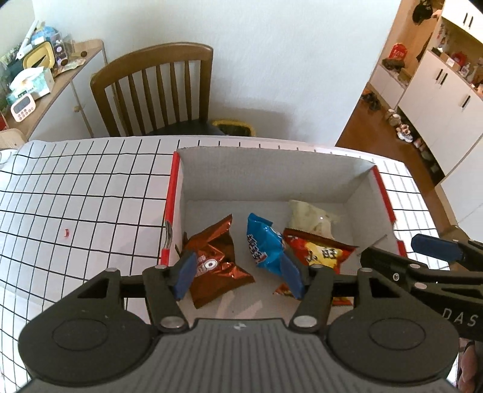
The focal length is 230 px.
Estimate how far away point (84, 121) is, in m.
0.660
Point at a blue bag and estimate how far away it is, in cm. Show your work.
Location: (265, 242)
Endpoints: (248, 242), (283, 245)
Apparent span = sqrt((283 - 248)**2 + (245 - 242)**2) = 35 px
Actual span ~ 4.4 cm
Distance = focal length * actual span / apparent span = 230 * 4.4 / 35 = 28.9 cm
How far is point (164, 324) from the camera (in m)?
0.058
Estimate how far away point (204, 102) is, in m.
0.883
